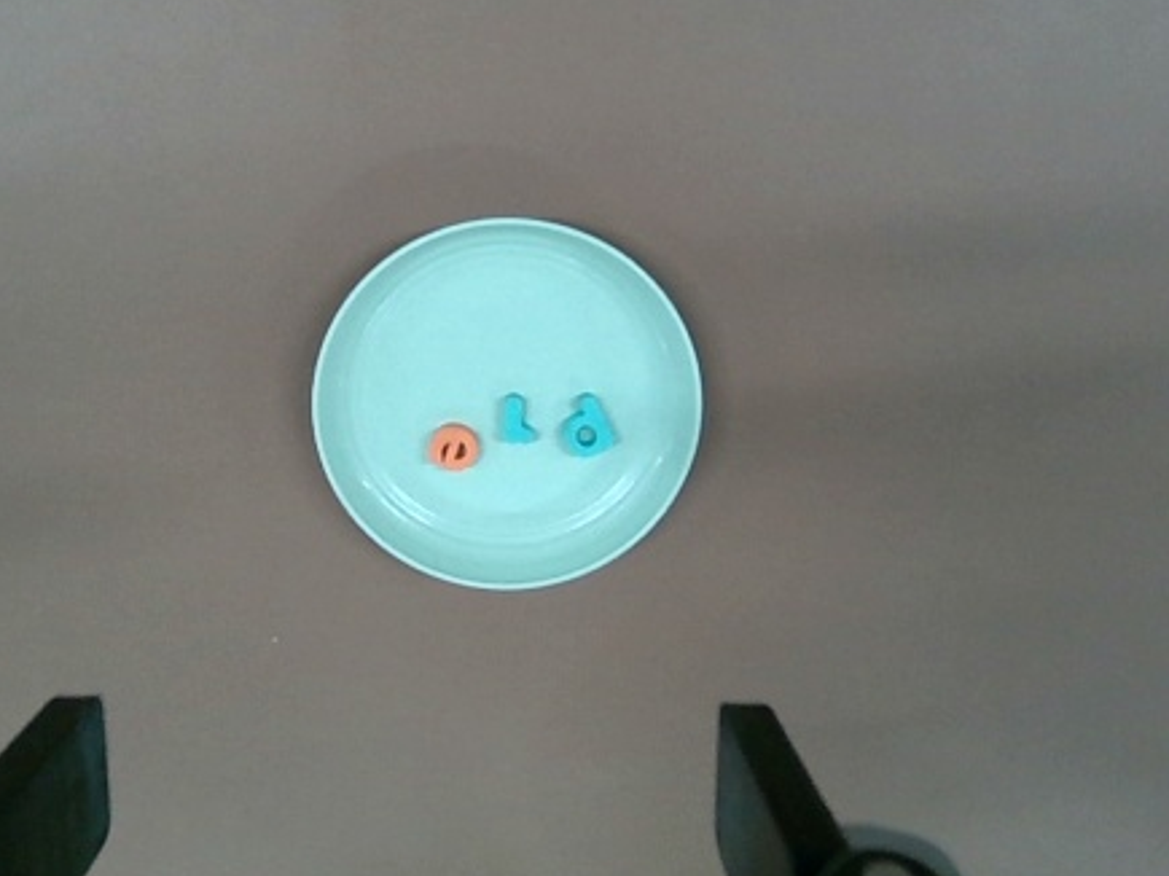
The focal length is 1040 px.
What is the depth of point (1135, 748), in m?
0.60
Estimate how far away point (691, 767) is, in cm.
61.1
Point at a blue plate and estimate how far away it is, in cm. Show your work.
Position in the image: (522, 331)
Edges: (313, 404), (700, 404)
Size in pixels = 700 - 313 = 387 px
True size ≈ 19.8 cm
Depth = focal length × true size / size in pixels = 1040 × 19.8 / 387 = 53.2 cm
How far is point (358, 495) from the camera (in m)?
0.55
